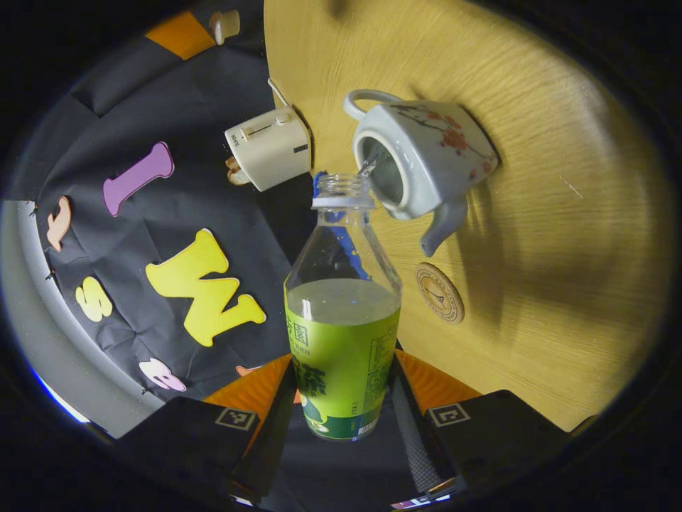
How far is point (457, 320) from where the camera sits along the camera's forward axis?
0.870 ft

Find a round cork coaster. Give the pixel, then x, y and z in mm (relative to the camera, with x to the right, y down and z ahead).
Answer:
(440, 294), at (132, 56, 277)

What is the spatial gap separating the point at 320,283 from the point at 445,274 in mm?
194

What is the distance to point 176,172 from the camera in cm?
50.7

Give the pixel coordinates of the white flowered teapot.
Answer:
(422,159)

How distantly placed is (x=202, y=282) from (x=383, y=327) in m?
0.65

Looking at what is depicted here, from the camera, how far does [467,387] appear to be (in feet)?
0.26

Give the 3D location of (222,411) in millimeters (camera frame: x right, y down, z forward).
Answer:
(-46, 68, 59)

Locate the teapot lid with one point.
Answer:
[225, 25]

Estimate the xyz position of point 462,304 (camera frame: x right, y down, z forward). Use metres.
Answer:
(0.146, 0.065, 0.238)

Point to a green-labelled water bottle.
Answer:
(342, 313)

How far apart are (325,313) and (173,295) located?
2.339 ft

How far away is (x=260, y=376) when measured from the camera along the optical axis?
0.332 feet

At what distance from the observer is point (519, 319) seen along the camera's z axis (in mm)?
151

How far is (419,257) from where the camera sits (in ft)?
0.94

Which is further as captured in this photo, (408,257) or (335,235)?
(408,257)

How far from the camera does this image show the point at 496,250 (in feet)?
0.49

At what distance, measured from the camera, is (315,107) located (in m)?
0.29

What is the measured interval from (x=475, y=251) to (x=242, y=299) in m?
0.61

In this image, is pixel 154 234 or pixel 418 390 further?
pixel 154 234

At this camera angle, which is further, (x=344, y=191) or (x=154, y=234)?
(x=154, y=234)
